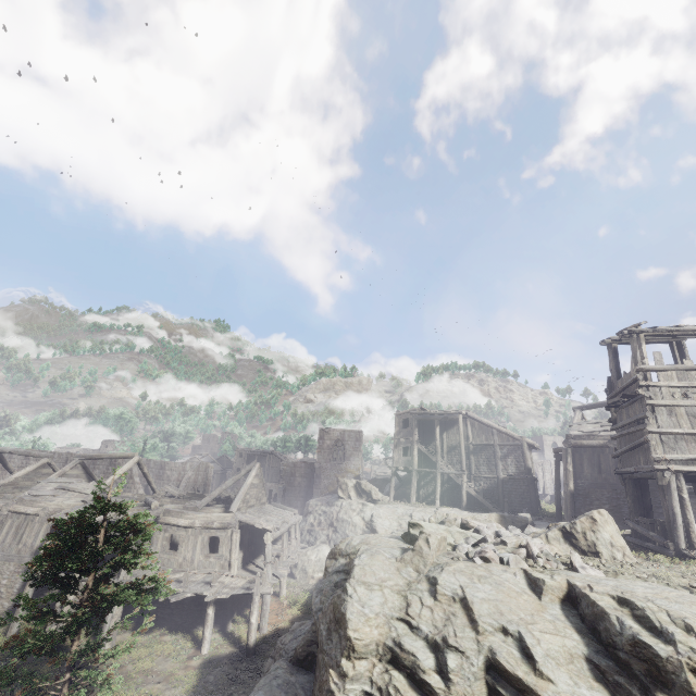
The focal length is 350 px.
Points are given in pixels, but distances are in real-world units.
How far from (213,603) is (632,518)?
19.5m

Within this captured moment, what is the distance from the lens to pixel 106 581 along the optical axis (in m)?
11.7

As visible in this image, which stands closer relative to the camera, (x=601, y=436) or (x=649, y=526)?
(x=649, y=526)

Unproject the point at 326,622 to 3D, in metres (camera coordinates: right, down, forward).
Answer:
(-0.53, 6.83, 8.66)

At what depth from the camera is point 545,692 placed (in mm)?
5949

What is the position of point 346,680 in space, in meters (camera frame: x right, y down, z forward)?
(-0.03, 6.78, 7.10)

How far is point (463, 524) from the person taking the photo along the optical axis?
1246 centimetres

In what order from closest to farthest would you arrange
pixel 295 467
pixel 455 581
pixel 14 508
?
pixel 455 581 → pixel 14 508 → pixel 295 467

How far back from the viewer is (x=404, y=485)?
35781mm

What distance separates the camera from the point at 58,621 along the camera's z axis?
10.2 metres

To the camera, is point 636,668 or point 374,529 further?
point 374,529

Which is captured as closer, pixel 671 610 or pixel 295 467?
pixel 671 610

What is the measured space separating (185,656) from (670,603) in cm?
1924

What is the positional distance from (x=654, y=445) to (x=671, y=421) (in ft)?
3.83

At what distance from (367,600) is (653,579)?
7070 mm

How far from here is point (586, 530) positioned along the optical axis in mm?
11188

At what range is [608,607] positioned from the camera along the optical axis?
266 inches

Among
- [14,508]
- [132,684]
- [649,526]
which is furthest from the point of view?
[14,508]

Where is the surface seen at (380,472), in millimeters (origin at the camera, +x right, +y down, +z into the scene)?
(6217, 24130, 67438)

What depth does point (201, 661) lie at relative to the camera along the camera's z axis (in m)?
15.8

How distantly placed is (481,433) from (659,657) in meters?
29.1

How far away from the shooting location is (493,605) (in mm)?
7383

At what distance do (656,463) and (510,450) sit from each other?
66.6 ft
